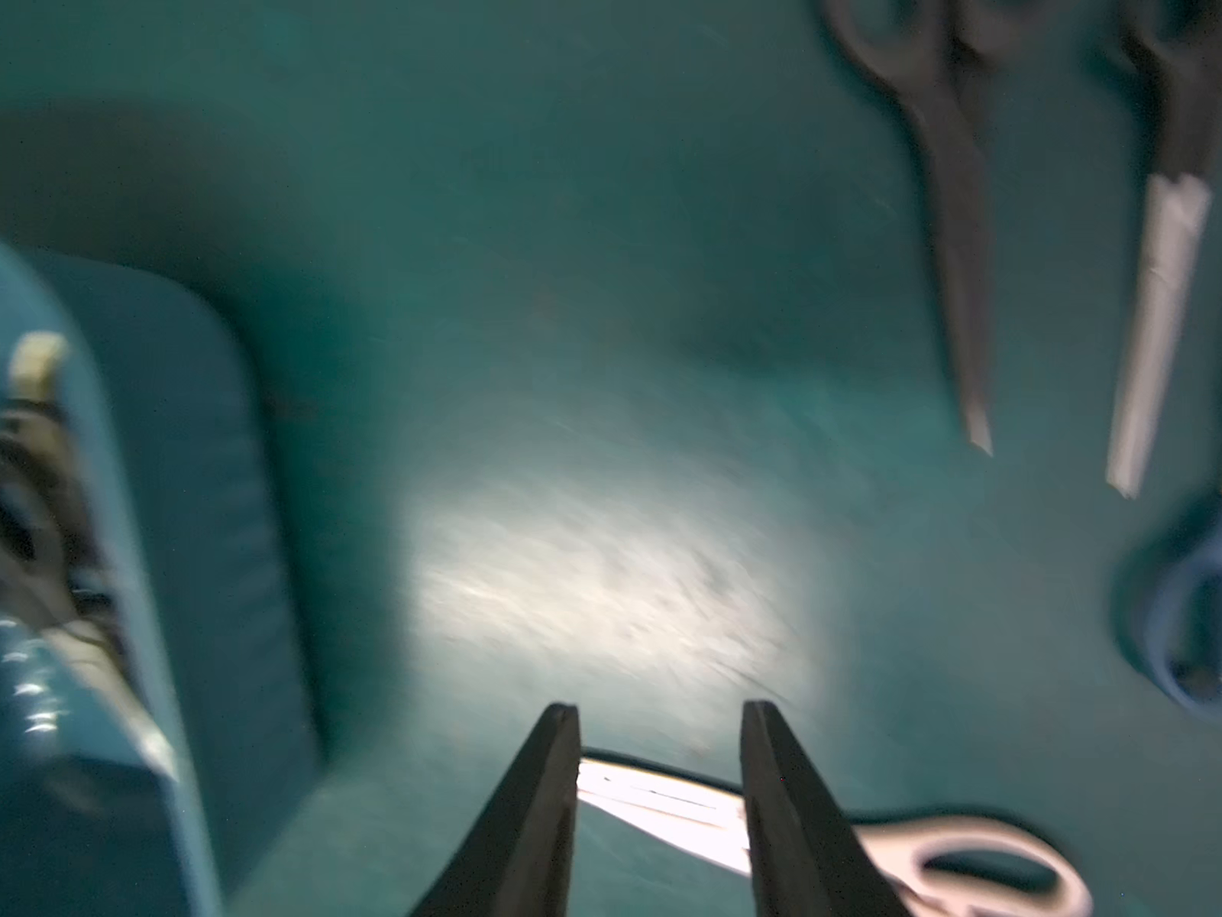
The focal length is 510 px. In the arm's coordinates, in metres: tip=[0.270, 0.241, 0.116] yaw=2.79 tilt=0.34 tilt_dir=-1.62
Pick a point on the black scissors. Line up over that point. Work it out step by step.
Black scissors: at (932, 71)
Where the gripper would land: (663, 554)
Gap right in the picture ≈ 0.083 m
Gap up in the picture ≈ 0.152 m
Picture right, in the arm's axes = (cos(yaw), sin(yaw)) = (cos(2.79), sin(2.79)) = (-0.939, 0.344)
Picture up, in the arm's axes = (-sin(yaw), cos(yaw)) = (-0.344, -0.939)
Move = gap right × picture right + gap up × picture up = 0.083 × (-0.939, 0.344) + 0.152 × (-0.344, -0.939) = (-0.130, -0.114) m
New position = tip + move = (0.270, 0.241) + (-0.130, -0.114) = (0.140, 0.127) m
Length of the move = √((-0.130)² + (-0.114)²) = 0.173 m
Lined up before moving (within 0.02 m)? 0.173 ≥ 0.02, so no
